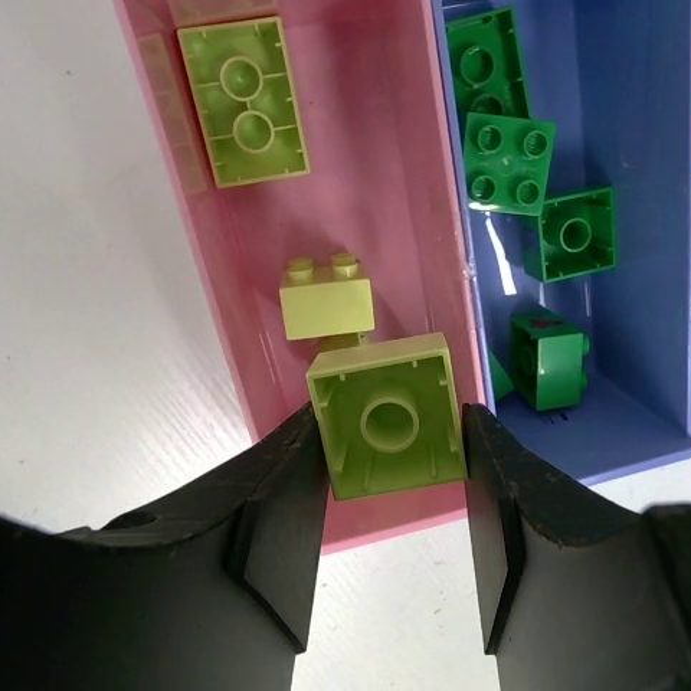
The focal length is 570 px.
To fit around the yellow-green lego seen at (324, 301), the fingers should spread three centimetres.
